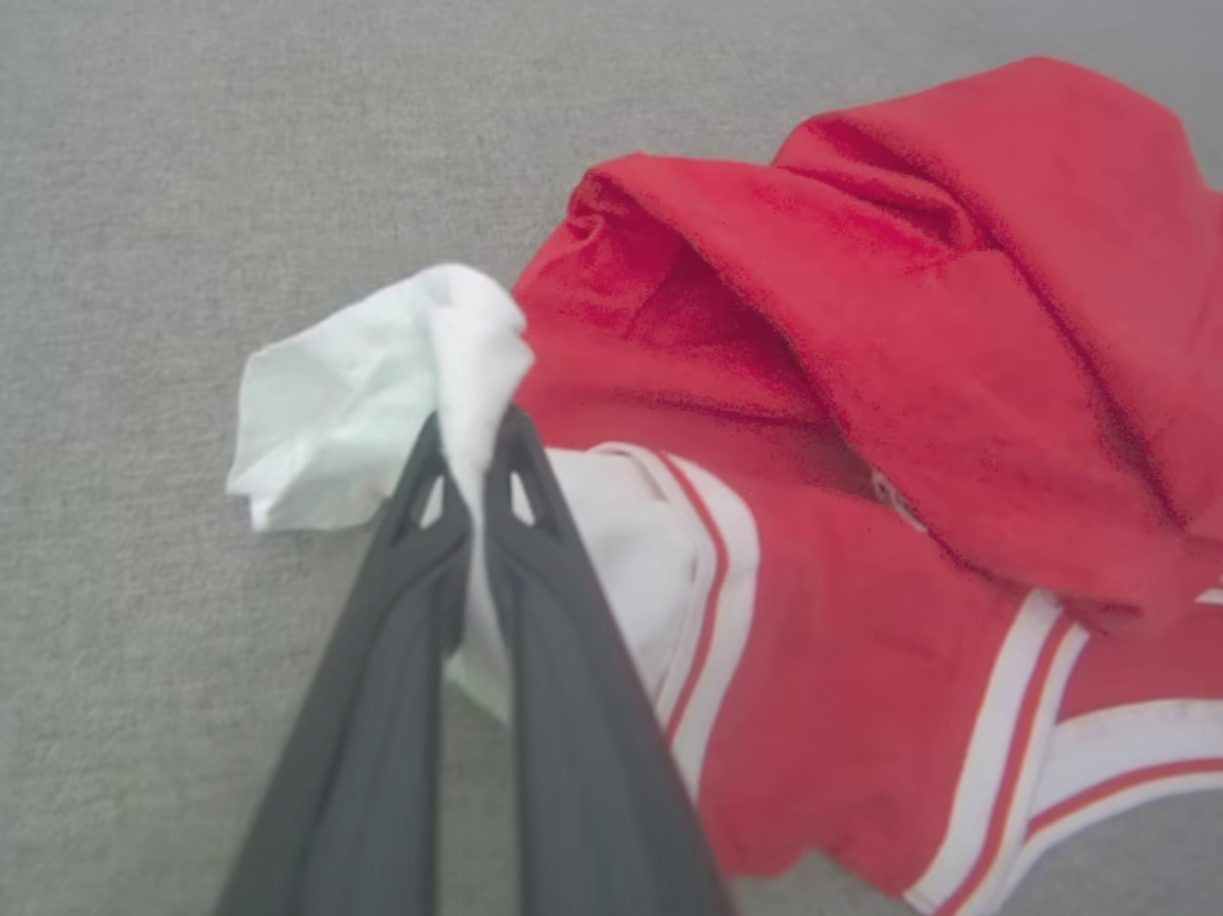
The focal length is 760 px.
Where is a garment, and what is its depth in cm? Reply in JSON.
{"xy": [1049, 431], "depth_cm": 16.9}
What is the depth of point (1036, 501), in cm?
16.7
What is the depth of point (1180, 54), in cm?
39.0
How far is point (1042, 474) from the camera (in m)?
0.17
